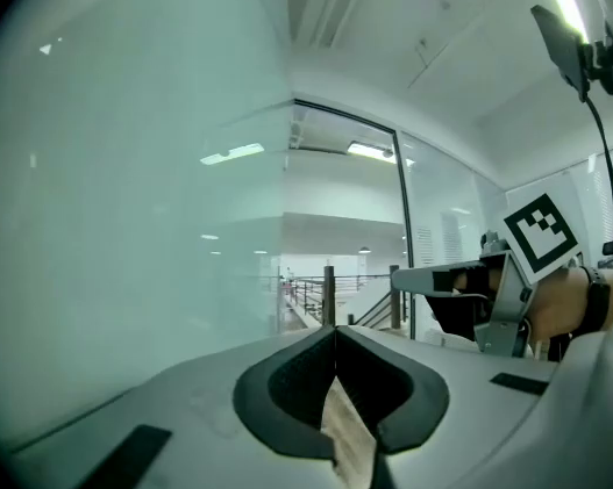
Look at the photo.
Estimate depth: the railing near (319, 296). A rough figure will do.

roughly 91 cm

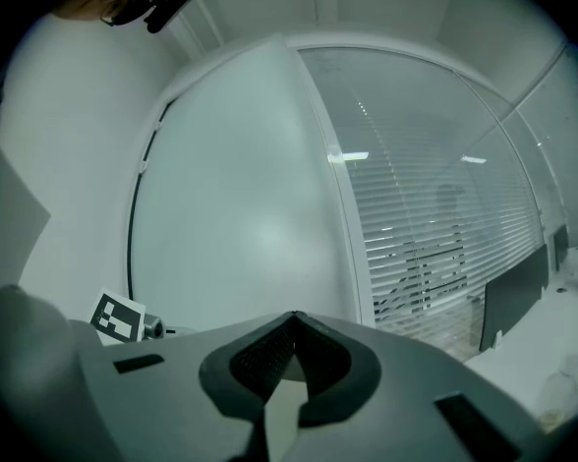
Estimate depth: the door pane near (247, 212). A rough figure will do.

roughly 42 cm

